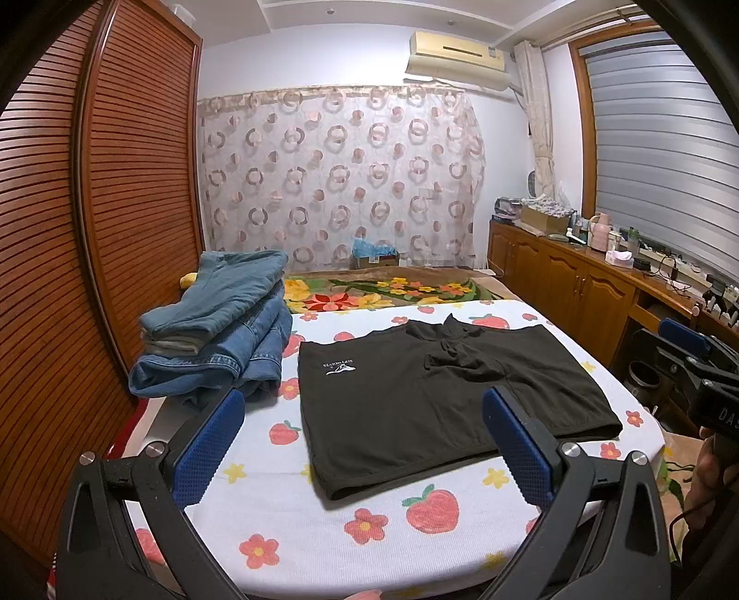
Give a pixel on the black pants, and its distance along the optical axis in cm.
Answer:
(430, 393), 31.9 cm

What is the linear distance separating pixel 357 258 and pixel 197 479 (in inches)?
80.48

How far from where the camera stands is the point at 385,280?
144.0 cm

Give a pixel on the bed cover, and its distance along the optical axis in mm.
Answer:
[370, 531], 176 mm

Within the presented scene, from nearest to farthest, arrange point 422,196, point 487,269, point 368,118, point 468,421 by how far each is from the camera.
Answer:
point 468,421 → point 368,118 → point 422,196 → point 487,269

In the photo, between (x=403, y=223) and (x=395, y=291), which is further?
(x=403, y=223)

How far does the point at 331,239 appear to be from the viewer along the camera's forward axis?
6.918ft

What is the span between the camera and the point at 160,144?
70.9 cm

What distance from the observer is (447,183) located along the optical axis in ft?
6.486

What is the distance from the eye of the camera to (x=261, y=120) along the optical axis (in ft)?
5.448

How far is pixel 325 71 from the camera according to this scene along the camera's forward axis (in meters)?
1.558

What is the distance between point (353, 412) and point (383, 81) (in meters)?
2.258

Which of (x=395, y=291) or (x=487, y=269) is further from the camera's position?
(x=487, y=269)

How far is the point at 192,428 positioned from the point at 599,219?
6.519ft

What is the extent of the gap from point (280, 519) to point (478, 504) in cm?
16.9

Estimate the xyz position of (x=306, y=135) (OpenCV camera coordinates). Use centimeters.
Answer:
(-40.2, -126.0, 176.3)

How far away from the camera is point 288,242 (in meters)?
2.082

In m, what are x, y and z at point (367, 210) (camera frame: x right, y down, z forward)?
(0.036, -0.746, 2.047)

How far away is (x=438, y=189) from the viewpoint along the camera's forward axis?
6.547 ft
